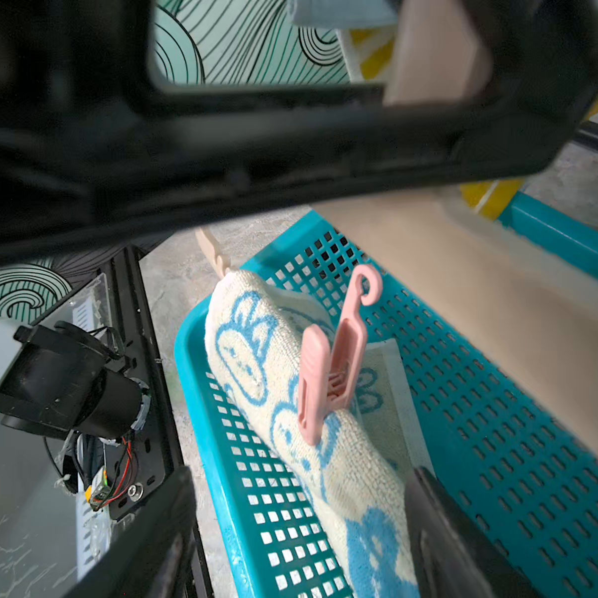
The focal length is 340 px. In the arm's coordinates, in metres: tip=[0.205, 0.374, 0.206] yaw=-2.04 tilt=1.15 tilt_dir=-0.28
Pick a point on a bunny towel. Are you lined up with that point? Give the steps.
Bunny towel: pixel (257, 356)
Going straight down, the gripper lands at: (402, 538)
Offset right in the image ≈ -0.042 m
Offset up in the image ≈ 0.069 m
Image right, in the arm's axes = (cos(yaw), sin(yaw)) = (cos(-2.04), sin(-2.04)) = (-0.452, -0.892)
Image up, in the arm's axes = (-sin(yaw), cos(yaw)) = (0.892, -0.452)
Move = offset right × image right + offset up × image up = -0.042 × (-0.452, -0.892) + 0.069 × (0.892, -0.452) = (0.081, 0.006) m
Goal = tip + move = (0.205, 0.374) + (0.081, 0.006) = (0.286, 0.380) m
Length of the move = √(0.081² + 0.006²) = 0.081 m
Lined up (within 0.02 m)? 0.081 ≥ 0.02, so no
